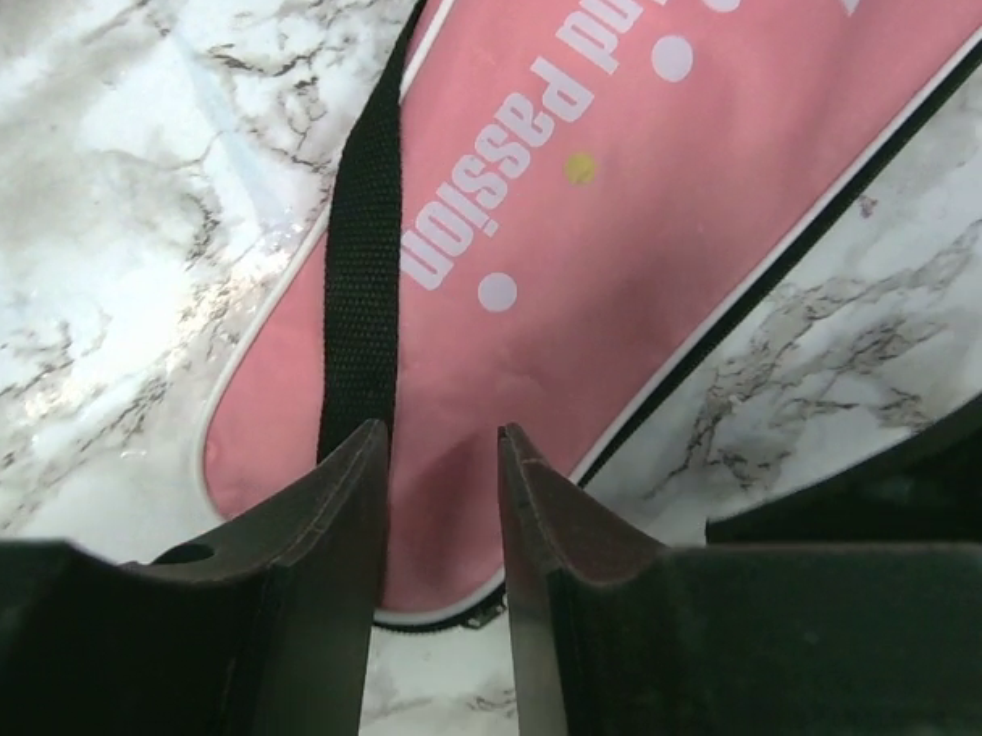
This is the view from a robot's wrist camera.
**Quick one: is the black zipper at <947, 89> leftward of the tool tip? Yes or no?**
No.

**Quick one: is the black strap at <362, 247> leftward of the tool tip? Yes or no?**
Yes.

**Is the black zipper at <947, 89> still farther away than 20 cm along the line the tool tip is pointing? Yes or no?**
No.

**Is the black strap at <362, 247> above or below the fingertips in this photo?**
Above.

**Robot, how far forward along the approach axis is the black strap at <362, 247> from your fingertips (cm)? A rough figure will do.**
4

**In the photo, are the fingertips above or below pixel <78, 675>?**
Above.

